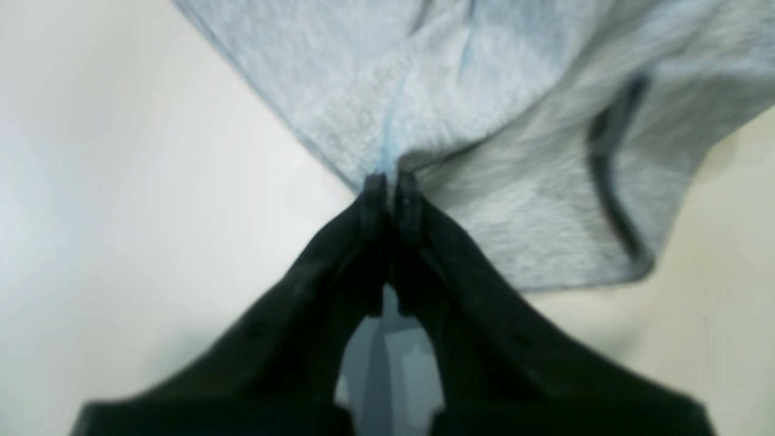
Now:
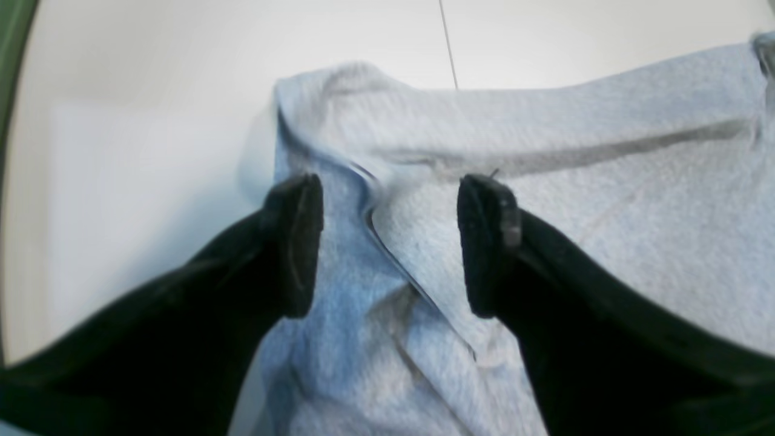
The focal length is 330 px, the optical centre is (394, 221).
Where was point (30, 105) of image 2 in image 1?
out of view
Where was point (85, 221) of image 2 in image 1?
out of view
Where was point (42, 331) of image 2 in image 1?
out of view
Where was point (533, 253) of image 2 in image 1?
on the gripper
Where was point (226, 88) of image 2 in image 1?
out of view
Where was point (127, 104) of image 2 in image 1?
out of view
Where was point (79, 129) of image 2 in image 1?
out of view
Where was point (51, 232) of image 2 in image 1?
out of view
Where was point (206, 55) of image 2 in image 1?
out of view
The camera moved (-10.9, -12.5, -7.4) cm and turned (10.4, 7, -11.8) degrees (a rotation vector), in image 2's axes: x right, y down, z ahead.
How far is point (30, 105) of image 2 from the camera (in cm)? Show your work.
Same point in image 1: out of view, so can't triangulate
Depth ≈ 19.7 cm
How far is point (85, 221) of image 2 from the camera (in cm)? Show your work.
Same point in image 1: out of view, so can't triangulate
Depth ≈ 19.0 cm
